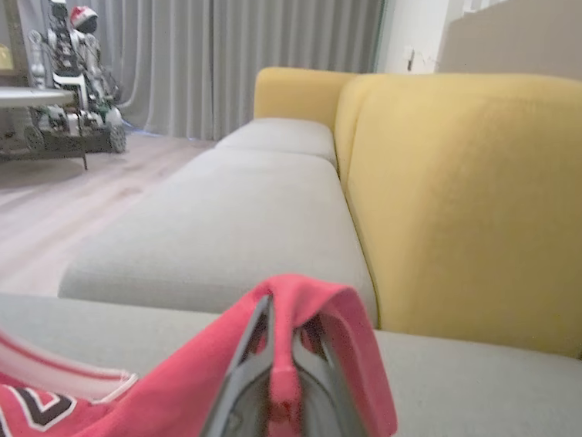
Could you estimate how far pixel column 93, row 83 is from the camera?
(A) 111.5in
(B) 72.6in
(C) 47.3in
A

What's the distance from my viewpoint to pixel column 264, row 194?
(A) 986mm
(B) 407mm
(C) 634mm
A

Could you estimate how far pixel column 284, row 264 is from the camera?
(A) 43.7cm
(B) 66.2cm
B

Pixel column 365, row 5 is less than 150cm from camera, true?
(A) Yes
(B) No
B

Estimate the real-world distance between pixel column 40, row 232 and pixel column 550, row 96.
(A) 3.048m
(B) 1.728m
B

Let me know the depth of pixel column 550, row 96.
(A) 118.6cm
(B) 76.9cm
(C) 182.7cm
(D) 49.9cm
D

